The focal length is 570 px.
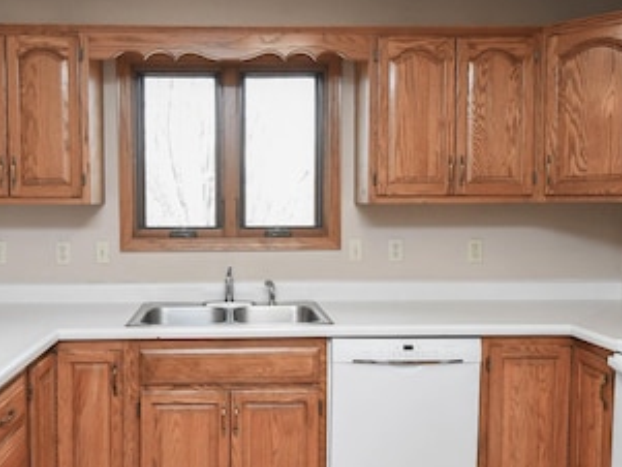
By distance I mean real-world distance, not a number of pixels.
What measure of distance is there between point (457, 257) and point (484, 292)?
0.21 metres

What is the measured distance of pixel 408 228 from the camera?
288 centimetres

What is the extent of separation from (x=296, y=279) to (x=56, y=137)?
1287mm

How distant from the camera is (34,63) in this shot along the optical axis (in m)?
2.29

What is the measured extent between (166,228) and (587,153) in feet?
6.34

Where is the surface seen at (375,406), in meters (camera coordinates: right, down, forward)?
(0.24, 0.68, 2.29)

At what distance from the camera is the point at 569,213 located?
2975mm

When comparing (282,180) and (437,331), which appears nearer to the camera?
(437,331)

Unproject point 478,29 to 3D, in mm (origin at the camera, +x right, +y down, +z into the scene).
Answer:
(711, -886, 2542)

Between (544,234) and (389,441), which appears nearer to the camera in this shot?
(389,441)

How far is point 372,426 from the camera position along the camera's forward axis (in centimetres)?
230

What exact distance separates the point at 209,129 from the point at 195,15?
0.54 m

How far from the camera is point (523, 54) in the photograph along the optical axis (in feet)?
8.44

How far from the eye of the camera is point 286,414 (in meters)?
2.27

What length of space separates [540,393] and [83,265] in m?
2.10

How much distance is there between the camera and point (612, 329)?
2307 mm

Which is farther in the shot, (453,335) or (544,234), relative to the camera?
(544,234)

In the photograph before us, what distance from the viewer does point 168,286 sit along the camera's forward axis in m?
2.71

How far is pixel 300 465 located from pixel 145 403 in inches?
26.2

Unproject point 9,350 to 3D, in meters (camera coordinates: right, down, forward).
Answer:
(-1.00, 0.39, 1.79)

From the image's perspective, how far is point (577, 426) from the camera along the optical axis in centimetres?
237
